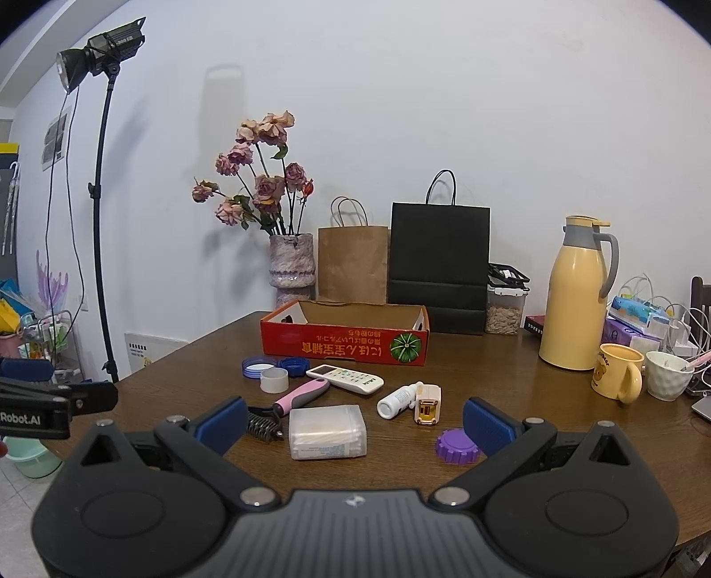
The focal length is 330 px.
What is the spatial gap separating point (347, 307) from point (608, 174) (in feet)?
2.912

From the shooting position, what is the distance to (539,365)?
59.6 cm

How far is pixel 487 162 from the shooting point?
0.792 m

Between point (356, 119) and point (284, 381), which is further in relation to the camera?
point (356, 119)

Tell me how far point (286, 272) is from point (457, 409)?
0.592 metres

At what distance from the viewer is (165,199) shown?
3.390ft

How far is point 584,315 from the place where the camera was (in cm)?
53.4

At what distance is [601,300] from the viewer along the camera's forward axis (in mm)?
519

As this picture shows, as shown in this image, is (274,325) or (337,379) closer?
(337,379)

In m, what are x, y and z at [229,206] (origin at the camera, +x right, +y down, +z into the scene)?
(-0.328, -0.292, 0.763)

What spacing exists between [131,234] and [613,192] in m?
1.759

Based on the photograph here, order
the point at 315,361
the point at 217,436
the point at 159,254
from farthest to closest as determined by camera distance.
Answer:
1. the point at 159,254
2. the point at 315,361
3. the point at 217,436

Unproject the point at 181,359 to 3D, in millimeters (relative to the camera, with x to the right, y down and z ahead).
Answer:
(-361, 77, 610)

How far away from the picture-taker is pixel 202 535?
4.1 centimetres

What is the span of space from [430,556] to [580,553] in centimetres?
2.6

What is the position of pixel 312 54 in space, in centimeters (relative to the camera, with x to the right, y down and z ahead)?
(-14.5, -85.6, 79.5)

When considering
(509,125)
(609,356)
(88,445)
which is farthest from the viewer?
(509,125)

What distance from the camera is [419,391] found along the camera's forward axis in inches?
16.61

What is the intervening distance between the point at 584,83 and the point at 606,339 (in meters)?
0.792

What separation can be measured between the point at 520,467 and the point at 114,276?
160.7 centimetres

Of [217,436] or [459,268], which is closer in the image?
[217,436]

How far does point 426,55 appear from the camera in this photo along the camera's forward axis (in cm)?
73.2

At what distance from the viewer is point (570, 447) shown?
0.075m
